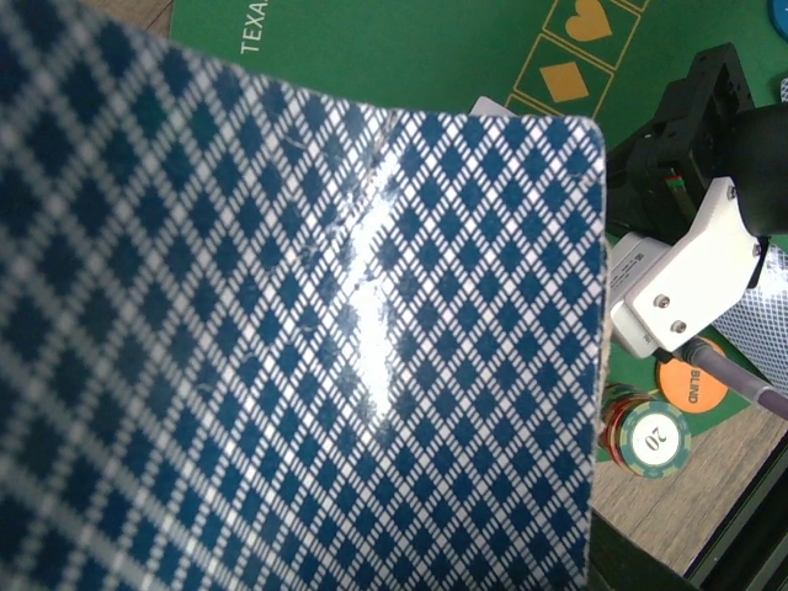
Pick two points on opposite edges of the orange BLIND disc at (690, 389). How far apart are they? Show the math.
True size ~ 4.6 cm
Edges: (656, 372), (718, 403)
Size in pixels = sqrt((718 - 656)**2 + (403 - 372)**2) = 69 px
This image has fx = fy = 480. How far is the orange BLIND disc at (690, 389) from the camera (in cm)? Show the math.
Distance from the camera = focal length * true size / size in pixels = 480 * 4.6 / 69 = 32.0 cm
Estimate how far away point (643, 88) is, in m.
0.314
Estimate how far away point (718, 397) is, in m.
0.304
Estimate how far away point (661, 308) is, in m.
0.196
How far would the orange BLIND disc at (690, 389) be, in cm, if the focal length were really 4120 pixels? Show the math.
Distance from the camera = focal length * true size / size in pixels = 4120 * 4.6 / 69 = 274.7 cm
